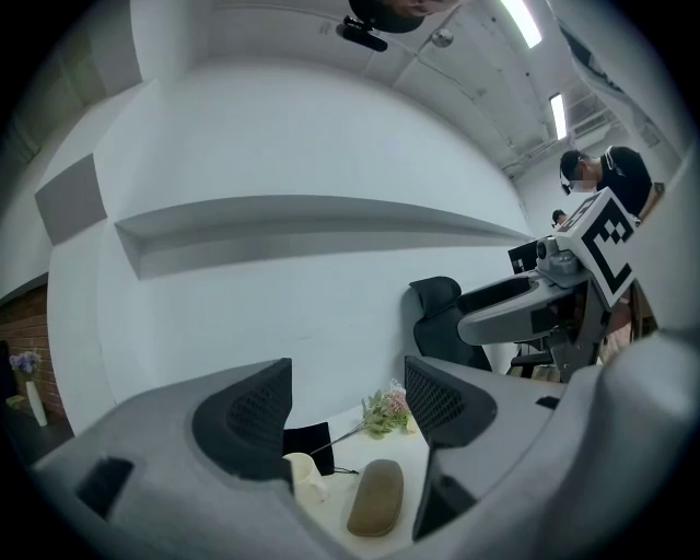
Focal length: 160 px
(1) Which lies at the greater depth: pixel (x=368, y=253) or pixel (x=326, y=383)?
(A) pixel (x=368, y=253)
(B) pixel (x=326, y=383)
Solution: (A) pixel (x=368, y=253)
(2) Do you think pixel (x=499, y=260) or pixel (x=396, y=314) is closer to the camera?
(A) pixel (x=396, y=314)
(B) pixel (x=499, y=260)
Solution: (A) pixel (x=396, y=314)
(3) Is the separation between pixel (x=308, y=373) and the camera under 100 cm?
(A) No
(B) Yes
Solution: (B) Yes
(4) Measure pixel (x=326, y=383) to pixel (x=308, y=373), straight line.
(A) 7.5 cm
(B) 5.1 cm
Solution: (A) 7.5 cm
(5) Quick one: depth of pixel (x=361, y=271)?
(A) 114.1 cm
(B) 40.8 cm
(C) 68.2 cm
Solution: (C) 68.2 cm
(6) What's the 3D distance pixel (x=368, y=253) to pixel (x=499, y=260)?
(A) 165.9 cm
(B) 87.0 cm
Solution: (A) 165.9 cm
